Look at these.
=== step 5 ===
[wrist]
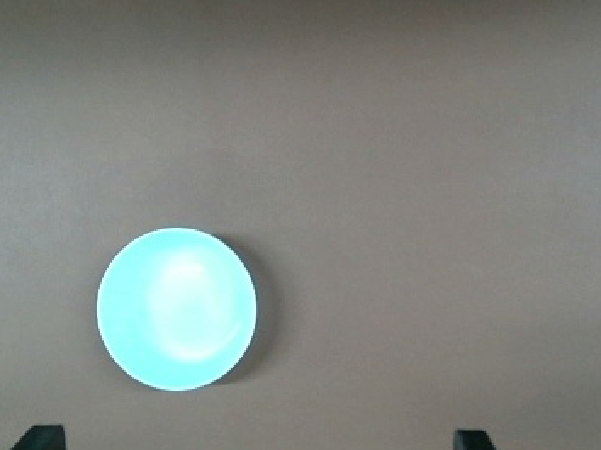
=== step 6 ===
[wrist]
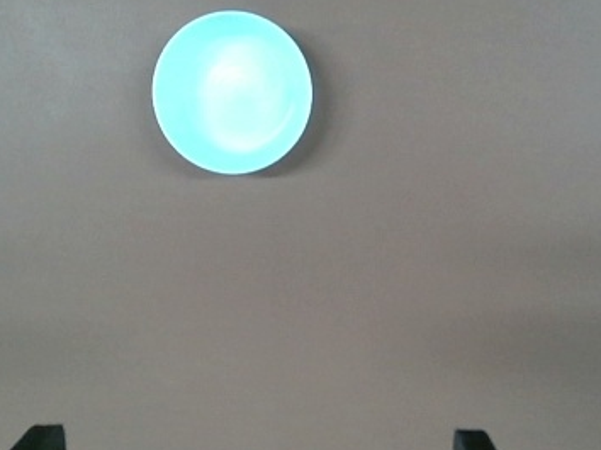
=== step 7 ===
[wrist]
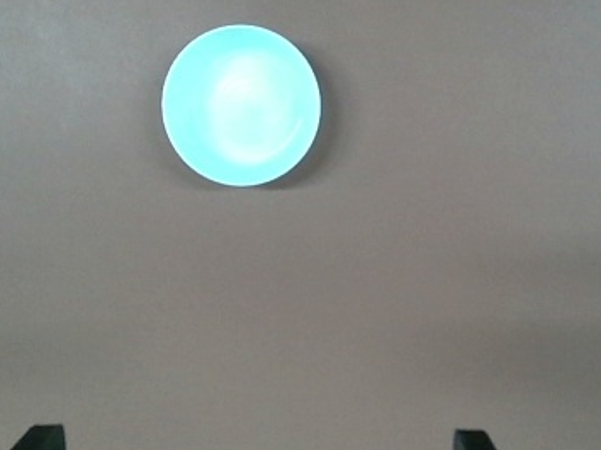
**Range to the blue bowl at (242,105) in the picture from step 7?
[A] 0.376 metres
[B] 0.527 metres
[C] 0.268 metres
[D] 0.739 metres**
B

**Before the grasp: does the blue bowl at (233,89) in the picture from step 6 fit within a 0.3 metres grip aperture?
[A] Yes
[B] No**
A

